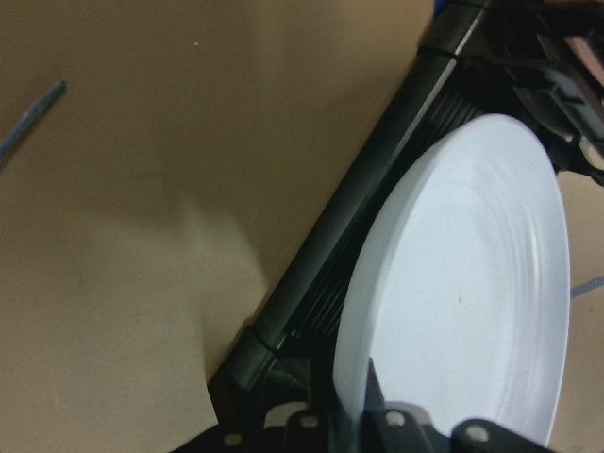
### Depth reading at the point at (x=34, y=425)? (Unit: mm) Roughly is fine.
About 198 mm

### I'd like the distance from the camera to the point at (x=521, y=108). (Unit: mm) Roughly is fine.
About 223 mm

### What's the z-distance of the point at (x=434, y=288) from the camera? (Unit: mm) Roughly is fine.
About 200 mm

